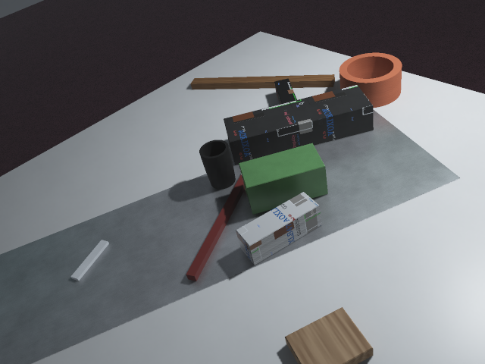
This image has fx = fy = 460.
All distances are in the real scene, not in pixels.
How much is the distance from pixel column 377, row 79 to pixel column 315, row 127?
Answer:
14.0 cm
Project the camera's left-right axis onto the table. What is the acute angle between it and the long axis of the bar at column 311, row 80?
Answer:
17 deg
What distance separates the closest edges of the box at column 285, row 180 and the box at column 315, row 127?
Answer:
5.8 cm
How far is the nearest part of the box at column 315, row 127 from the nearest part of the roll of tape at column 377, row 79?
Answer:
0.5 cm
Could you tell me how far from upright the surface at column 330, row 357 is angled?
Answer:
90 deg
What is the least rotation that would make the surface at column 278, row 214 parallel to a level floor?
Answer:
0 deg
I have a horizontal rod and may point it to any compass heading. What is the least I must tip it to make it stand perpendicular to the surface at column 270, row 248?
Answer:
0 deg
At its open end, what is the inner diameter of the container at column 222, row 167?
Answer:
3.5 cm
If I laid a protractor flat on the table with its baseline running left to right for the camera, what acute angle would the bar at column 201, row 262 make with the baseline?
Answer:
69 deg
